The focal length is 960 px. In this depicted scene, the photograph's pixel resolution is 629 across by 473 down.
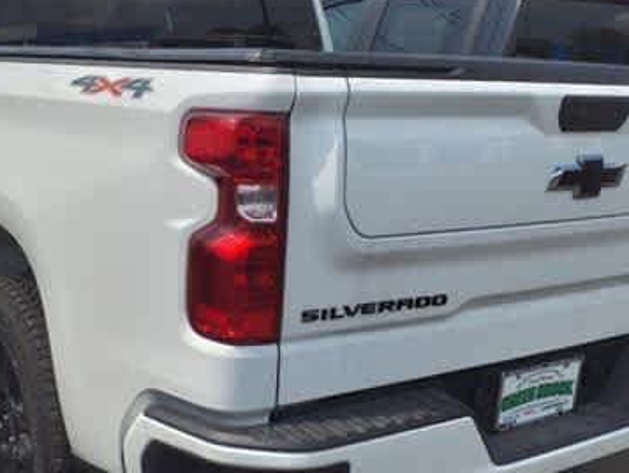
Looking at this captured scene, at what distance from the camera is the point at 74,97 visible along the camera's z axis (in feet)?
7.75

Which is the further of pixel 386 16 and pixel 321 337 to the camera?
pixel 386 16

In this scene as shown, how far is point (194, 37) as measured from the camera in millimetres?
3974

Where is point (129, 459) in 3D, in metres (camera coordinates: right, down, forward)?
(-0.43, 0.51, 2.19)

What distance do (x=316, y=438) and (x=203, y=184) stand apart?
0.60 meters

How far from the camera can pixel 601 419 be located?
9.04 ft

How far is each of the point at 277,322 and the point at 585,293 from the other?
1.06m

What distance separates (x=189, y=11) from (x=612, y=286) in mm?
2102

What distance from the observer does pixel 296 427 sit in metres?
2.10

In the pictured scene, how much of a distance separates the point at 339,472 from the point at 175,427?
1.22 feet

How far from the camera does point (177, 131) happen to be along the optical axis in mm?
2038

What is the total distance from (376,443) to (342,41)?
467 cm

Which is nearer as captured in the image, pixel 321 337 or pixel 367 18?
pixel 321 337

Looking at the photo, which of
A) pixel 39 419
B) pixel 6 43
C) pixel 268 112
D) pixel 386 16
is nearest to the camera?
pixel 268 112

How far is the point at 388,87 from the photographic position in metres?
2.12

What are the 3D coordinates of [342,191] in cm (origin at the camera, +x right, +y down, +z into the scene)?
(6, -10, 206)

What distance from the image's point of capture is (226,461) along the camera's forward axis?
2013 millimetres

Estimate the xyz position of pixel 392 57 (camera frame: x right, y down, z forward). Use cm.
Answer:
(17, -40, 218)

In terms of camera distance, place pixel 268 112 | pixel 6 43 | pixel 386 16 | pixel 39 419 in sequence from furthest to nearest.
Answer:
pixel 386 16, pixel 6 43, pixel 39 419, pixel 268 112

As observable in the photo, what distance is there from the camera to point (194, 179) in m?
2.02

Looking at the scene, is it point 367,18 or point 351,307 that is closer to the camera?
point 351,307

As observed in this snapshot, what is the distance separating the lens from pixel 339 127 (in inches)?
80.8

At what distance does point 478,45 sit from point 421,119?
304 centimetres
